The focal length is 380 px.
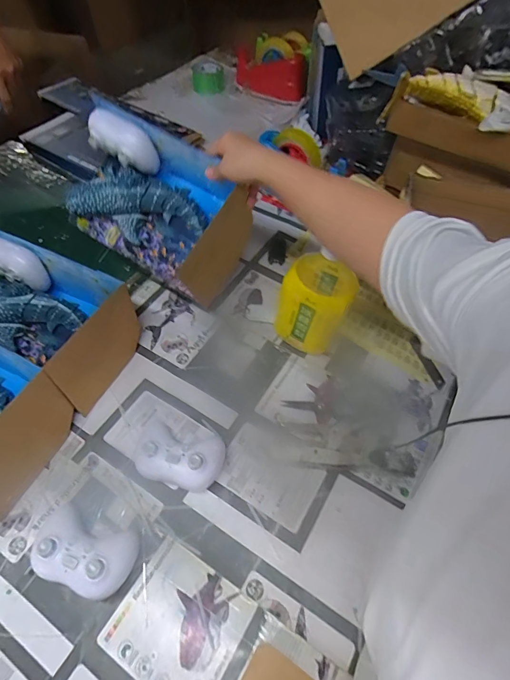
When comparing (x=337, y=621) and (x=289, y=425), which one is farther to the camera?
(x=289, y=425)

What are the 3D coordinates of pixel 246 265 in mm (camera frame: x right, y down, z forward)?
(-16, -142, 719)

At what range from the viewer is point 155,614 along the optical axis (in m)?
0.41

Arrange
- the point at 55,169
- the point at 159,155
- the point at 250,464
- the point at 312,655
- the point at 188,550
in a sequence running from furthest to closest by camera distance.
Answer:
the point at 55,169
the point at 159,155
the point at 250,464
the point at 188,550
the point at 312,655

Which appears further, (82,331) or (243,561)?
(82,331)

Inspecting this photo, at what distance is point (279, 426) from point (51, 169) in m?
0.83

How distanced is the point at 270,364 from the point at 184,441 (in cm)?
17.9

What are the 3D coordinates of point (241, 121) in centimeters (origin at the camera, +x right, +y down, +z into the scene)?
(-4.0, -63.7, 110.5)

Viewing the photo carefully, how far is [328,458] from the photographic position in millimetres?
488

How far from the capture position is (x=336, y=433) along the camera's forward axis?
505 mm

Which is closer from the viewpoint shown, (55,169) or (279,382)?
(279,382)

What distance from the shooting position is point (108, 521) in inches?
18.11

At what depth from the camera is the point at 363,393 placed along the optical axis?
22.43 inches

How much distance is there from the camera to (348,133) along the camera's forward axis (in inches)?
31.99

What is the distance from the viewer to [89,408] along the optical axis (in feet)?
1.81

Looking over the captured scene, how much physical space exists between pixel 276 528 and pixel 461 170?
671 millimetres

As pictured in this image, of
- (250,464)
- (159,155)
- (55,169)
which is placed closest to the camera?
(250,464)

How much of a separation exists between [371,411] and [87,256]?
0.60 meters

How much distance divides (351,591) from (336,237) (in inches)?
15.53

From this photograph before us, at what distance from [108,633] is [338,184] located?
535 millimetres

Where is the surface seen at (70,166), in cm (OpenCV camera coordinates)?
(-43.6, -41.1, 89.6)

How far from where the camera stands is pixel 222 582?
42.9 cm

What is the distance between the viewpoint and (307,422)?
0.53 meters
